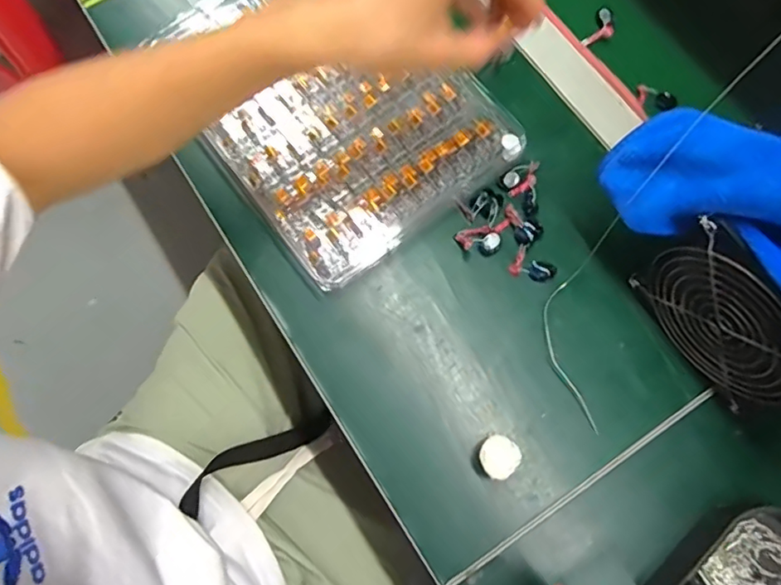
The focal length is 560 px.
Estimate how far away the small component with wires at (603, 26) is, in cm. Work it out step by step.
Edges: (607, 7), (587, 47)
Actual size ≈ 4.0 cm
Apparent size = √((607 - 587)² + (47 - 7)²) = 45 px
Depth = focal length · actual size / apparent size = 560 · 4.0 / 45 = 49.8 cm
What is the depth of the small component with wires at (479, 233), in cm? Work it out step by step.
Edges: (458, 245), (507, 219)
Actual size ≈ 4.3 cm
Apparent size = √((507 - 458)² + (245 - 219)²) = 55 px
Depth = focal length · actual size / apparent size = 560 · 4.3 / 55 = 43.8 cm
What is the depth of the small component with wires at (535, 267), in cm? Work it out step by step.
Edges: (515, 256), (553, 277)
Actual size ≈ 3.3 cm
Apparent size = √((553 - 515)² + (277 - 256)²) = 43 px
Depth = focal length · actual size / apparent size = 560 · 3.3 / 43 = 43.0 cm
